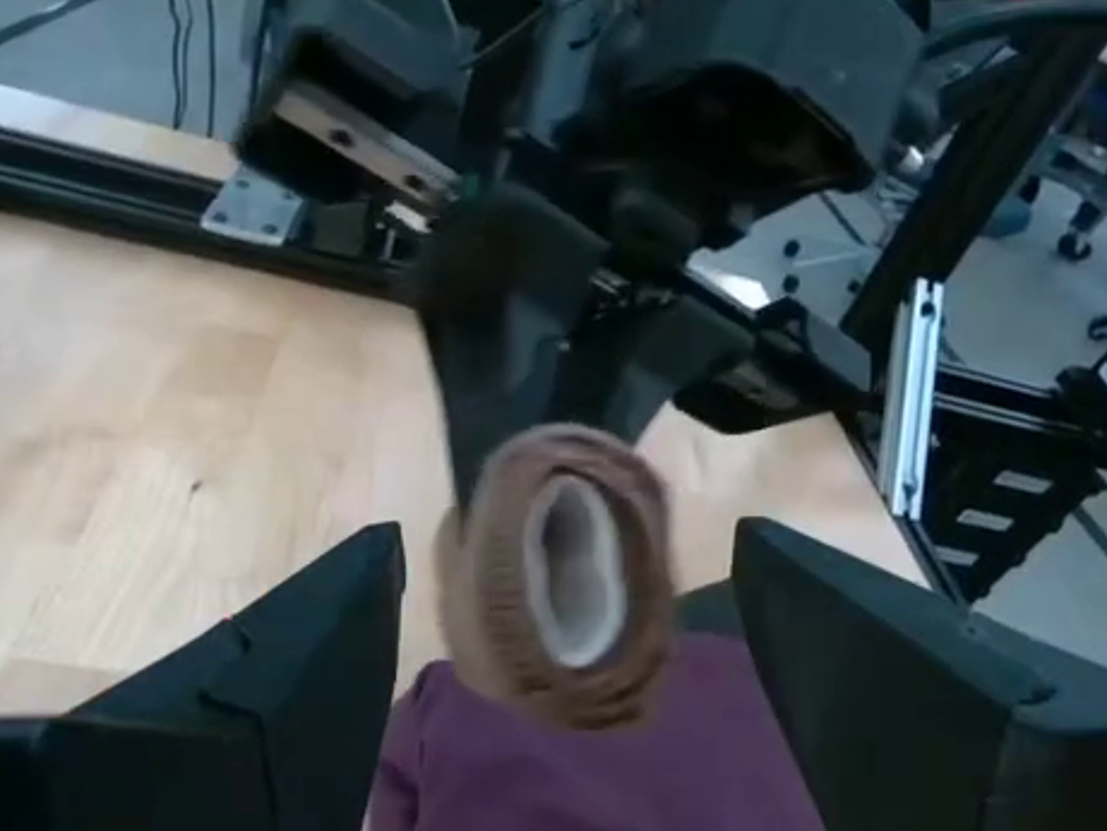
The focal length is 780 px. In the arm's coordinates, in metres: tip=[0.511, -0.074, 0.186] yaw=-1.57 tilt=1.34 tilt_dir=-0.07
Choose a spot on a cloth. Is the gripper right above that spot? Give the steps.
Cloth: pixel (488, 772)
Spot straight below the gripper: (570, 544)
Error right in the image ≈ 0.020 m (measured in the arm's xy plane; from this camera angle, the point appears left of the landing spot)
Error up in the image ≈ 0.039 m (measured in the arm's xy plane; from this camera angle, the point appears below the landing spot)
Image right, in the arm's axes = (cos(yaw), sin(yaw)) = (cos(-1.57), sin(-1.57)) = (0.001, -1.000)
Image up, in the arm's axes = (-sin(yaw), cos(yaw)) = (1.000, 0.001)
Move = error right × image right + error up × image up = 0.020 × (0.001, -1.000) + 0.039 × (1.000, 0.001) = (0.039, -0.020) m
Goal = tip + move = (0.511, -0.074) + (0.039, -0.020) = (0.550, -0.094) m
Length of the move = √(0.039² + (-0.020)²) = 0.044 m
Lined up (within 0.02 m)? 0.044 ≥ 0.02, so no
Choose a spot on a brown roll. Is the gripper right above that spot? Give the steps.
Brown roll: pixel (553, 546)
Spot straight below the gripper: (570, 544)
Error right in the image ≈ -0.002 m
Error up in the image ≈ 0.001 m
Image right, in the arm's axes = (cos(yaw), sin(yaw)) = (cos(-1.57), sin(-1.57)) = (0.001, -1.000)
Image up, in the arm's axes = (-sin(yaw), cos(yaw)) = (1.000, 0.001)
Move = error right × image right + error up × image up = -0.002 × (0.001, -1.000) + 0.001 × (1.000, 0.001) = (0.001, 0.002) m
Goal = tip + move = (0.511, -0.074) + (0.001, 0.002) = (0.512, -0.072) m
Length of the move = √(0.001² + 0.002²) = 0.002 m
Lined up (within 0.02 m)? 0.002 < 0.02, so yes
